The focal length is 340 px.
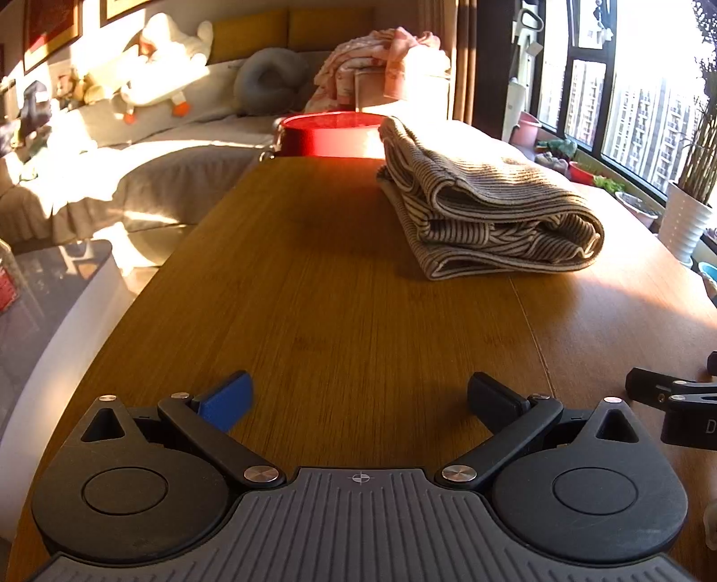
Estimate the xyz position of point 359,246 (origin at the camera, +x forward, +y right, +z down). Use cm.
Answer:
(25.6, 0.0, -3.8)

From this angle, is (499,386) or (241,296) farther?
(241,296)

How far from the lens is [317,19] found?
112.4 centimetres

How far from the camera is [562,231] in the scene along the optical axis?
0.710 feet

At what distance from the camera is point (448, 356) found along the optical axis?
0.17 m

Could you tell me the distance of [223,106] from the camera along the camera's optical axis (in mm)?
1194

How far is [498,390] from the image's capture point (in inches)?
4.50

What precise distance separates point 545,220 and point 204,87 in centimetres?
150.6

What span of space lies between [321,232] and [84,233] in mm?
1195

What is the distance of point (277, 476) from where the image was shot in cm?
6.2

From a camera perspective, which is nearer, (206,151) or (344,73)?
(344,73)

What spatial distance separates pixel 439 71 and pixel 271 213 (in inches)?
26.97

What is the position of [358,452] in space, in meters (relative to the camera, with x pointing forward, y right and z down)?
(0.131, 0.000, 0.066)

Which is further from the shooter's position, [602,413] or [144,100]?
[144,100]

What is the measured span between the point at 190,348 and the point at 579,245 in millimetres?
277

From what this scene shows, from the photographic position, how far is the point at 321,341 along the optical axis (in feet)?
0.59

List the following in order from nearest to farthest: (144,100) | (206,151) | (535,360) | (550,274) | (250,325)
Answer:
(535,360)
(250,325)
(550,274)
(206,151)
(144,100)

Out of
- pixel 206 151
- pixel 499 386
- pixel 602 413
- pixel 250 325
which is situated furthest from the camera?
pixel 206 151

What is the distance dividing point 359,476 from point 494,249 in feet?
0.66

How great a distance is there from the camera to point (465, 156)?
9.53 inches

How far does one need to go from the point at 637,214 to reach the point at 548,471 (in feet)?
7.43

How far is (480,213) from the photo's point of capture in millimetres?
202

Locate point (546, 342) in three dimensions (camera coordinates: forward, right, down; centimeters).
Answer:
(17.8, 11.2, 2.8)
